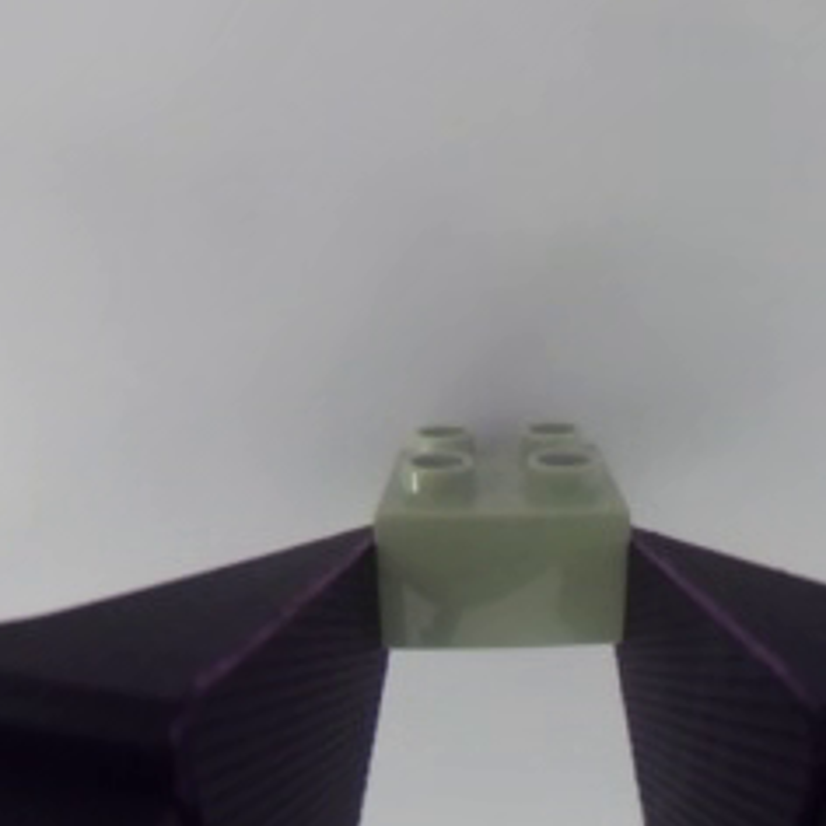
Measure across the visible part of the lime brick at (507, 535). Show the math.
True span ≈ 3.0 cm
Edge pixels: (376, 540), (627, 531)
Span in pixels = √((627 − 376)² + (540 − 531)²) = 251 px
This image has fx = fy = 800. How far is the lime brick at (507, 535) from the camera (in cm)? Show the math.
Depth = focal length × true span / span in pixels = 800 × 3.0 / 251 = 9.6 cm
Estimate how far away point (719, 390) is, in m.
0.135
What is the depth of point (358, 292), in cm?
12.7
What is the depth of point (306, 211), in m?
0.125
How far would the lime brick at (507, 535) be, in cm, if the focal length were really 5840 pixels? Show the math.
Depth = focal length × true span / span in pixels = 5840 × 3.0 / 251 = 69.8 cm
